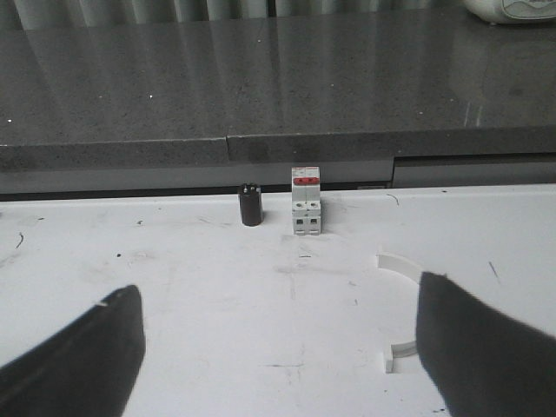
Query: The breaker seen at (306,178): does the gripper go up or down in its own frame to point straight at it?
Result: down
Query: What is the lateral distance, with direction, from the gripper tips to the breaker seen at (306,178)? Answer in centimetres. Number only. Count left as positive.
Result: -3.2
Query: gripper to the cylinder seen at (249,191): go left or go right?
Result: left
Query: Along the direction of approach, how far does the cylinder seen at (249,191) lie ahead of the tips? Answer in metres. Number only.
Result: 0.412
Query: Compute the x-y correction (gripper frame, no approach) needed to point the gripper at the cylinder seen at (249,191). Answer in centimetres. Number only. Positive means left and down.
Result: (3.8, 11.1)
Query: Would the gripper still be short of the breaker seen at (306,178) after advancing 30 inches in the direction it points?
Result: no
